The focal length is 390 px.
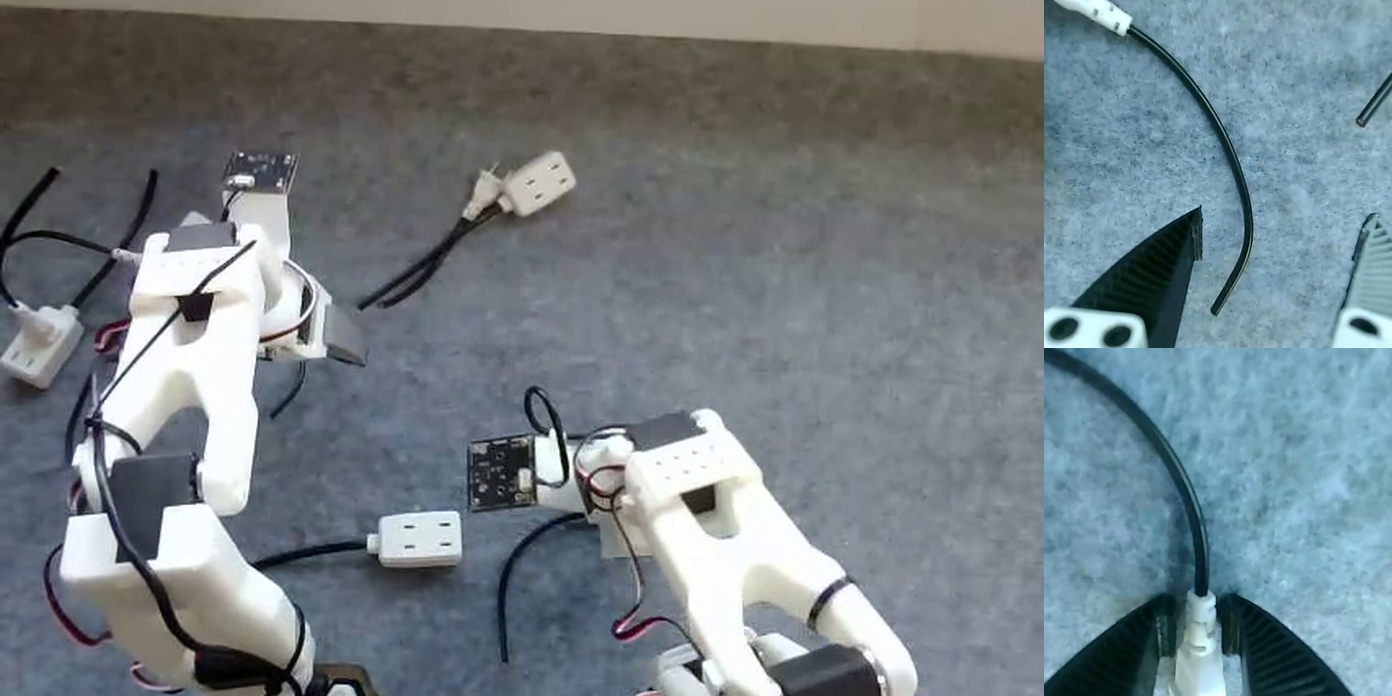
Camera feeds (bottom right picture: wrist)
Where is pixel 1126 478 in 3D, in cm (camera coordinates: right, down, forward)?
(-2.6, -1.2, 11.0)

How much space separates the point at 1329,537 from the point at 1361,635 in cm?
4.2

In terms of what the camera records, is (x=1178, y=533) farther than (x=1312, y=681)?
Yes

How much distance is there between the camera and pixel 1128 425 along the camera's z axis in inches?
4.09

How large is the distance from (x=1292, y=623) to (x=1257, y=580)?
0.02 metres

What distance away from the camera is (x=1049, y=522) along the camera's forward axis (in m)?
0.11

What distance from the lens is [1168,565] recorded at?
122mm

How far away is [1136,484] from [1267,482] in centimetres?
3.8

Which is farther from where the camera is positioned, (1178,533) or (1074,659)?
(1178,533)

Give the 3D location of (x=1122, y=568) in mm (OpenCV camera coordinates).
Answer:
(-30, 15, 122)

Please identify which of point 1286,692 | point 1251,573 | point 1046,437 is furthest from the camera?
point 1251,573

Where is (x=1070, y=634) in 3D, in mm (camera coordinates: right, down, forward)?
(-50, 38, 131)

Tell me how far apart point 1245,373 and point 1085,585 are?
0.263 feet

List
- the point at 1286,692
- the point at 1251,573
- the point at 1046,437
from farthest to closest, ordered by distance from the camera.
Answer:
1. the point at 1251,573
2. the point at 1046,437
3. the point at 1286,692

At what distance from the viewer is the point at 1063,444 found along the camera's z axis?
10.5 centimetres

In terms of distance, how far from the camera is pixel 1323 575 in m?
0.13

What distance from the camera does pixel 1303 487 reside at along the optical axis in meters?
0.11

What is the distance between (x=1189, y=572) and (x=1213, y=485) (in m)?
0.03

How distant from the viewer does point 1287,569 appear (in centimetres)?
12.6

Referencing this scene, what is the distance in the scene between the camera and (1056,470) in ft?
0.35

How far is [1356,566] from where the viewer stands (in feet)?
0.41
